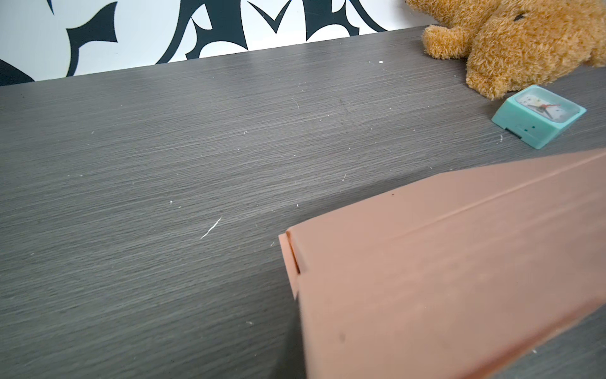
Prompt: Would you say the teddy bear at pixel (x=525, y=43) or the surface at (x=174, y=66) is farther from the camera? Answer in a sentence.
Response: Between the teddy bear at pixel (x=525, y=43) and the surface at (x=174, y=66), the object deeper in the scene is the surface at (x=174, y=66).

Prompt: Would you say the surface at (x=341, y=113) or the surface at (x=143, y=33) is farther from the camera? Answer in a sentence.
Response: Between the surface at (x=341, y=113) and the surface at (x=143, y=33), the object deeper in the scene is the surface at (x=143, y=33).

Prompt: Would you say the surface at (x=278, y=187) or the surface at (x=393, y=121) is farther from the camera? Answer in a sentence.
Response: Between the surface at (x=278, y=187) and the surface at (x=393, y=121), the object deeper in the scene is the surface at (x=393, y=121).

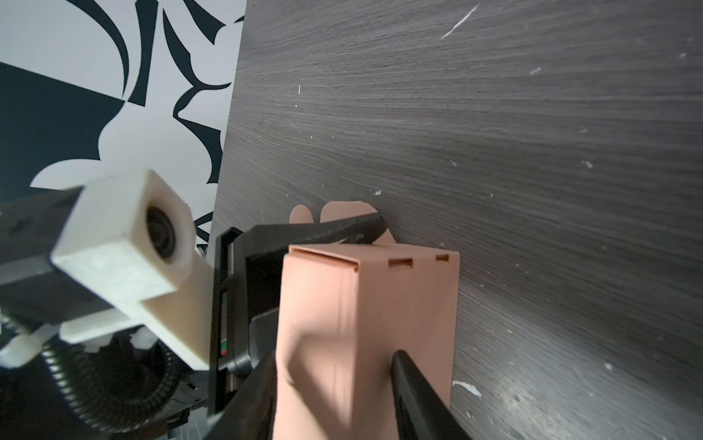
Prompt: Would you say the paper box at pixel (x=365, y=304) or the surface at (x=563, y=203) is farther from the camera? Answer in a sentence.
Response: Between the paper box at pixel (x=365, y=304) and the surface at (x=563, y=203), the object deeper in the scene is the surface at (x=563, y=203).

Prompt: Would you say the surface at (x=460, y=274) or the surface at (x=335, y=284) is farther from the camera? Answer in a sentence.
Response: Between the surface at (x=460, y=274) and the surface at (x=335, y=284), the object deeper in the scene is the surface at (x=460, y=274).

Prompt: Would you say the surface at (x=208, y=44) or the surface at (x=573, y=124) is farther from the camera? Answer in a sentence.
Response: Between the surface at (x=208, y=44) and the surface at (x=573, y=124), the object deeper in the scene is the surface at (x=208, y=44).

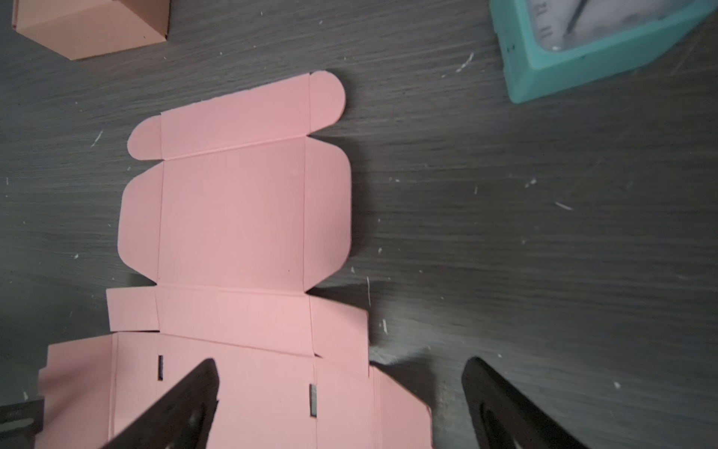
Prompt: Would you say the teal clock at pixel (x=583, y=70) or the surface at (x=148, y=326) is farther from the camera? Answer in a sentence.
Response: Between the teal clock at pixel (x=583, y=70) and the surface at (x=148, y=326), the object deeper in the scene is the surface at (x=148, y=326).

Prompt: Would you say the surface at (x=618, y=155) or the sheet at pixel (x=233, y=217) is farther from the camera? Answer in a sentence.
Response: Between the surface at (x=618, y=155) and the sheet at pixel (x=233, y=217), the object deeper in the scene is the sheet at pixel (x=233, y=217).

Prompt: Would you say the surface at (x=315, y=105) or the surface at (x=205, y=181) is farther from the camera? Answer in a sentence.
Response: Between the surface at (x=315, y=105) and the surface at (x=205, y=181), the object deeper in the scene is the surface at (x=205, y=181).

